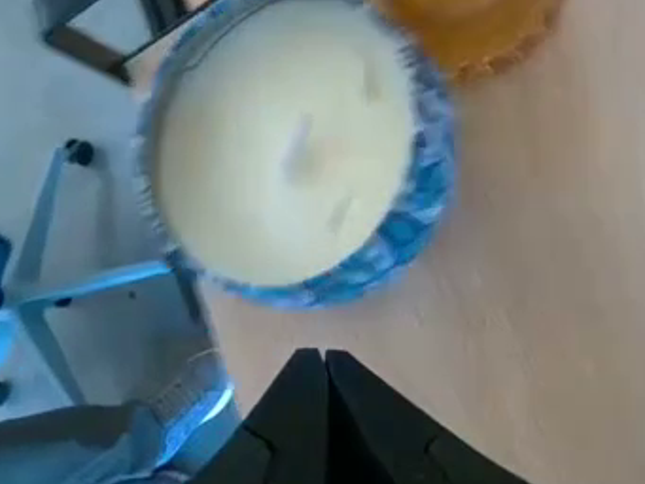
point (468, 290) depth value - 13.2 centimeters.
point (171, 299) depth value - 122.4 centimeters.
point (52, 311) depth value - 132.6 centimeters.
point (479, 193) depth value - 13.4 centimeters.
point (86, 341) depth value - 128.8 centimeters.
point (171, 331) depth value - 121.7 centimeters.
